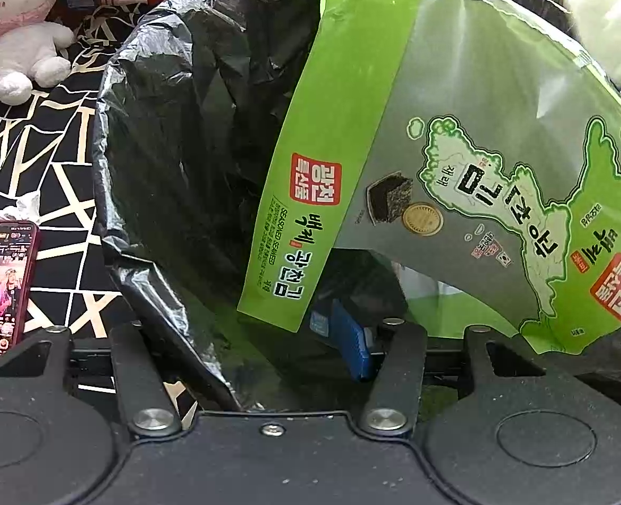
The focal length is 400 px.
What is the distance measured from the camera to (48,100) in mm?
412

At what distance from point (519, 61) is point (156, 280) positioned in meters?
0.116

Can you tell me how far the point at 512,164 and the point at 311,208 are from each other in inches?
2.61

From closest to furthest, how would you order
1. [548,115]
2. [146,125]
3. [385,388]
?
[385,388] < [548,115] < [146,125]

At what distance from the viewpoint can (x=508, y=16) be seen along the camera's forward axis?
8.9cm

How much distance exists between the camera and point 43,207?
0.341 metres

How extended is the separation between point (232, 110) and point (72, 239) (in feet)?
0.802

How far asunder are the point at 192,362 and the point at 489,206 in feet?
0.327

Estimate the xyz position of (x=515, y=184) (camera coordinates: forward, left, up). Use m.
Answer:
(0.113, -0.066, 0.020)

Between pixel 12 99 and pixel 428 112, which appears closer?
pixel 428 112

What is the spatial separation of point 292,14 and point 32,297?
32.5 centimetres

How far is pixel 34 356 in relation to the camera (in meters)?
0.076

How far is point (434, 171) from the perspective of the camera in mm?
117

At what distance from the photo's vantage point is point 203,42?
0.149m

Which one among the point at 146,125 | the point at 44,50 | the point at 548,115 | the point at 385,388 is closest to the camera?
the point at 385,388

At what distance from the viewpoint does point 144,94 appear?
122 mm

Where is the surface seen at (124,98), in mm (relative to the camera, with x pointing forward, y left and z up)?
(109, 59, 48)

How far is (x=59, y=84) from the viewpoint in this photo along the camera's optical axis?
429 mm

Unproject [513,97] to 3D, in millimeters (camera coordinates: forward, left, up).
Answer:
(101, -62, 44)

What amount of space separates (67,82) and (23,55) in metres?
0.082

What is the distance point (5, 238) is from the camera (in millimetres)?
313

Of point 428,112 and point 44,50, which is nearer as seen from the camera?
point 428,112

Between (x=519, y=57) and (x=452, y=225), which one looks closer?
(x=519, y=57)
